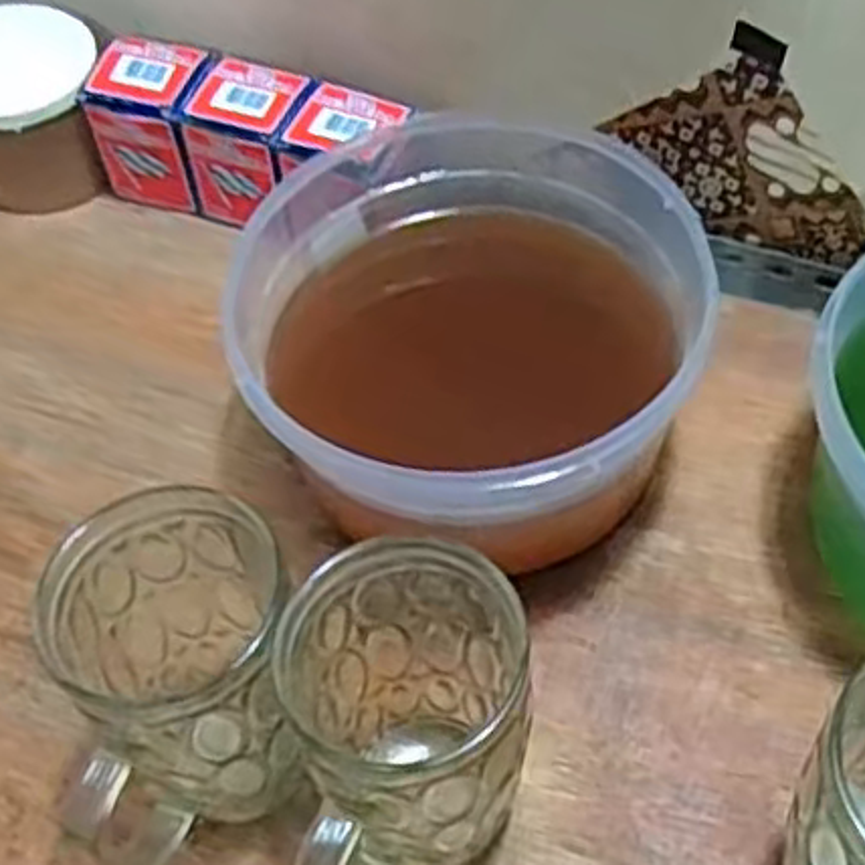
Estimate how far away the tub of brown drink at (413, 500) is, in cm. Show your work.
Opposite edges: (220, 323), (715, 323)
Physical size ~ 21.6 cm
Size in pixels = 715 - 220 = 495 px
Focal length ~ 1140 px
Distance = focal length * physical size / size in pixels = 1140 * 21.6 / 495 = 49.7 cm
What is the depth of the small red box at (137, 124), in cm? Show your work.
Opposite edges: (144, 37), (144, 204)
Physical size ~ 8.8 cm
Size in pixels = 204 - 37 = 167 px
Distance = focal length * physical size / size in pixels = 1140 * 8.8 / 167 = 60.1 cm
